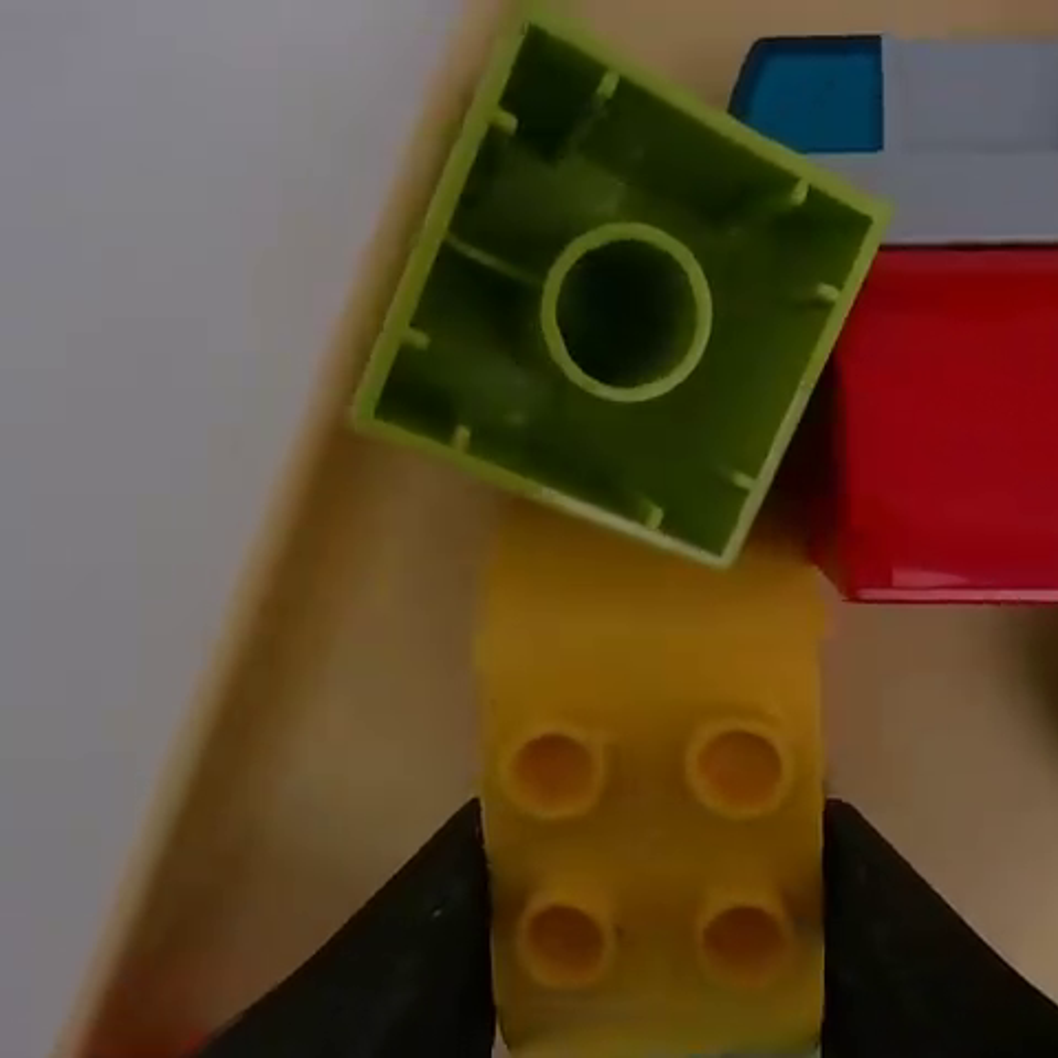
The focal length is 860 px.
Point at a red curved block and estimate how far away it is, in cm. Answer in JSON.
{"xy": [1054, 430], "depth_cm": 6.3}
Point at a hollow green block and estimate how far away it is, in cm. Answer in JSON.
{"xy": [627, 309], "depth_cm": 7.5}
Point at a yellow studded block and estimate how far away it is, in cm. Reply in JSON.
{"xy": [653, 772], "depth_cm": 7.5}
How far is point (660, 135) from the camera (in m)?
0.065
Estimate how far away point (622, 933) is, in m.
0.076
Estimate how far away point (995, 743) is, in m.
0.100
